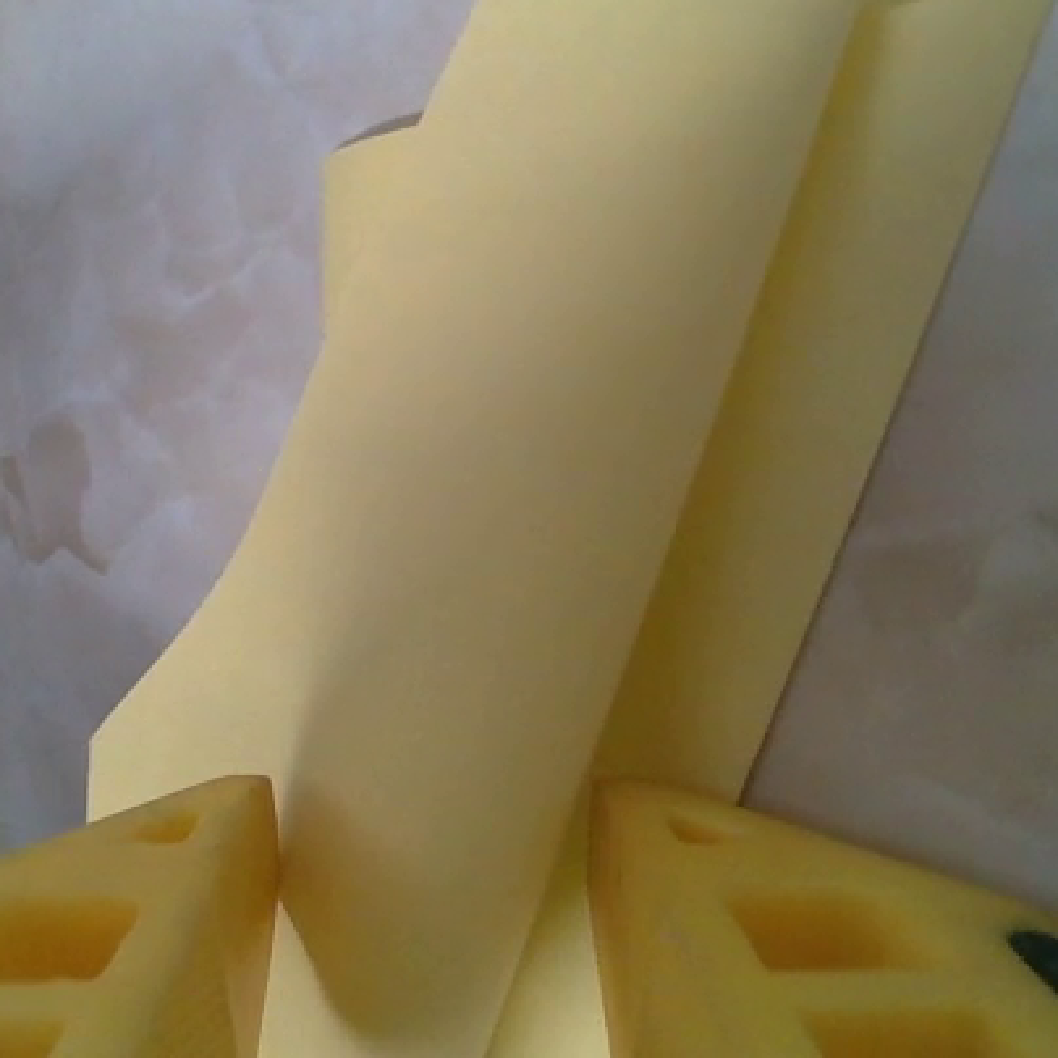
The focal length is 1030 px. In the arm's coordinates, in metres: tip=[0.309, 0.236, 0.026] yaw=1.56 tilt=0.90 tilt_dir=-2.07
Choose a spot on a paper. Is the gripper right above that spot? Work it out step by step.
Paper: at (409, 645)
Where the gripper would land: (436, 829)
Offset right in the picture ~ -0.001 m
Offset up in the picture ~ 0.017 m
Picture right, in the arm's axes = (cos(yaw), sin(yaw)) = (cos(1.56), sin(1.56)) = (0.011, 1.000)
Picture up, in the arm's axes = (-sin(yaw), cos(yaw)) = (-1.000, 0.011)
Move = offset right * picture right + offset up * picture up = -0.001 * (0.011, 1.000) + 0.017 * (-1.000, 0.011) = (-0.017, -0.001) m
Goal = tip + move = (0.309, 0.236) + (-0.017, -0.001) = (0.292, 0.235) m
Length of the move = sqrt((-0.017)**2 + (-0.001)**2) = 0.017 m
Lined up (within 0.02 m)? 0.017 < 0.02, so yes
